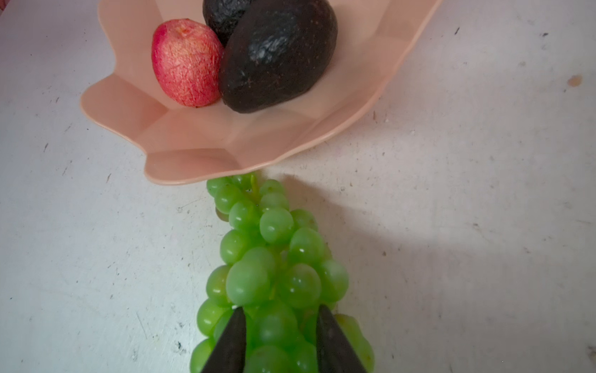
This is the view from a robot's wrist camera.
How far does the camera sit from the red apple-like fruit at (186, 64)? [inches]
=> 6.3 inches
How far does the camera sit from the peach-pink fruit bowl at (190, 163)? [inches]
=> 5.4 inches
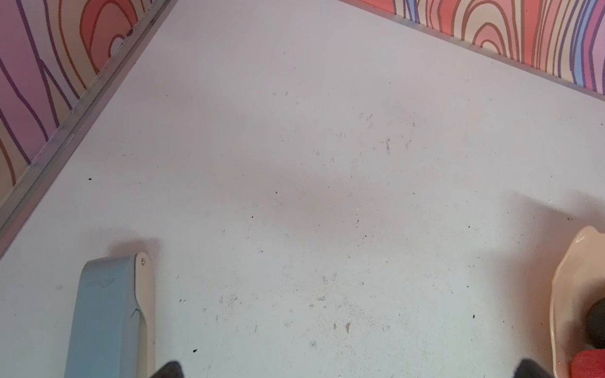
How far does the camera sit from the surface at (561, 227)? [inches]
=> 14.5 inches
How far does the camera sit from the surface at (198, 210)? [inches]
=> 13.5 inches
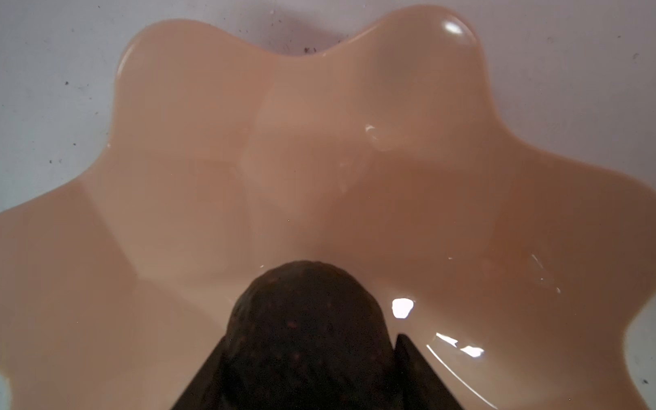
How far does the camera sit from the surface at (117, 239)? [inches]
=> 4.5 inches
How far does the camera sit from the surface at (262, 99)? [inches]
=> 4.1 inches
